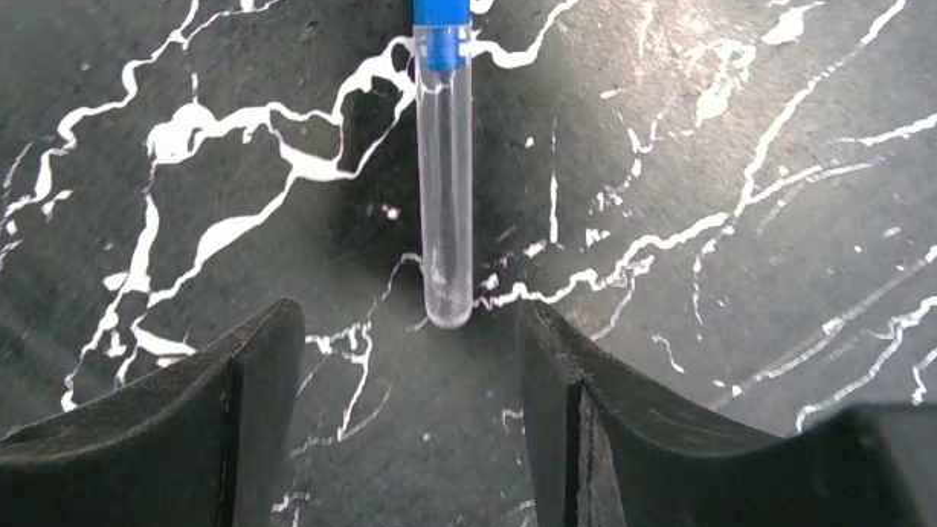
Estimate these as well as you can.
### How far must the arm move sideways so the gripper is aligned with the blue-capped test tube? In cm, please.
right 1.0 centimetres

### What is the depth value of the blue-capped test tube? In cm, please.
16.9 centimetres

